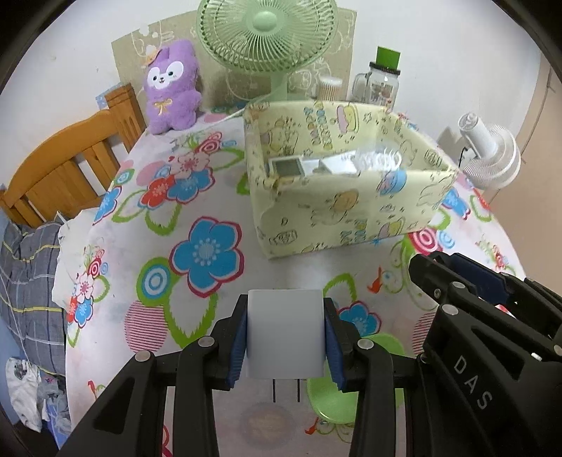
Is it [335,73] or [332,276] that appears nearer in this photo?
[332,276]

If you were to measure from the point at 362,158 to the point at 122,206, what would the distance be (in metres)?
0.35

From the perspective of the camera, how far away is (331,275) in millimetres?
206

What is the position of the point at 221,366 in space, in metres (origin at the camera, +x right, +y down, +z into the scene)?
(-0.022, 0.043, 0.067)

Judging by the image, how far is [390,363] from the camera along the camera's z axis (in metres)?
0.06

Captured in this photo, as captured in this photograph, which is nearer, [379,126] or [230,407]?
[230,407]

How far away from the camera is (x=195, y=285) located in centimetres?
20.0

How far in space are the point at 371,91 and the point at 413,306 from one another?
17.51 inches

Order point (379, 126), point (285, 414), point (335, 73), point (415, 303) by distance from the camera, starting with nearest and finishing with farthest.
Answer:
point (285, 414) → point (415, 303) → point (379, 126) → point (335, 73)

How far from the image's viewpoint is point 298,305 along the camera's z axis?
10.2 cm

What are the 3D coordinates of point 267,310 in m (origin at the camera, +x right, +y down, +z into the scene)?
(-0.008, 0.031, 0.101)

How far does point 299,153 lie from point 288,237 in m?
0.15

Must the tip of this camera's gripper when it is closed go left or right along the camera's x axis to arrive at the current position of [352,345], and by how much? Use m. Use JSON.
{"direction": "right", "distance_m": 0.028}

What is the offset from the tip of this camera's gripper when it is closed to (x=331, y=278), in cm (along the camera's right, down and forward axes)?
(4.6, -0.3, 7.4)

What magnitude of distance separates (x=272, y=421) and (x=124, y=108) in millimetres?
650

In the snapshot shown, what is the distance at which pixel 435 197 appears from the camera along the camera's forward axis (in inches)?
6.84

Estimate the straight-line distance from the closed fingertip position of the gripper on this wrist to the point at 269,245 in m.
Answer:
0.07

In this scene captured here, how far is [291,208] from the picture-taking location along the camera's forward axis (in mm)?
150

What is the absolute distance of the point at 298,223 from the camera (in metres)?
0.17

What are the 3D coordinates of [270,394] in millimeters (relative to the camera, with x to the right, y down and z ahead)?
(-11, 122, 147)

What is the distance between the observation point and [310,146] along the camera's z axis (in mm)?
267

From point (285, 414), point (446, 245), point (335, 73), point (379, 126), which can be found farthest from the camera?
point (335, 73)

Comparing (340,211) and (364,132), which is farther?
(364,132)

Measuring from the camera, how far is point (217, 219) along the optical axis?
245 mm

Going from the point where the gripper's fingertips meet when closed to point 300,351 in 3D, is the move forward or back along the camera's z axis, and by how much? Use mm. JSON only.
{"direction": "back", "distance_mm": 38}

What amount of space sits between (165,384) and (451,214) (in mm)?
373

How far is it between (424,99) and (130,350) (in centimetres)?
91.7
